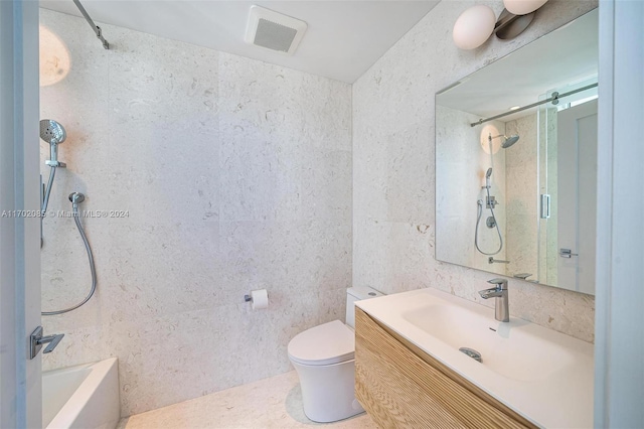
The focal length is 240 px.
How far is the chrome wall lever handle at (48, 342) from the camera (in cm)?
62.7
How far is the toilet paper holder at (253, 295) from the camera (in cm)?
176.4
